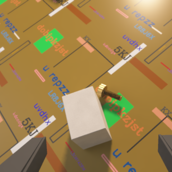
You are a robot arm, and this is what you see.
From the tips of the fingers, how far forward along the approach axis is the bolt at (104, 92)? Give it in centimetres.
17.1 centimetres
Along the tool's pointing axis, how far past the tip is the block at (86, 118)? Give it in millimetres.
107 millimetres
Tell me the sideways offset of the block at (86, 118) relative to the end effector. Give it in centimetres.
1.8 centimetres to the left
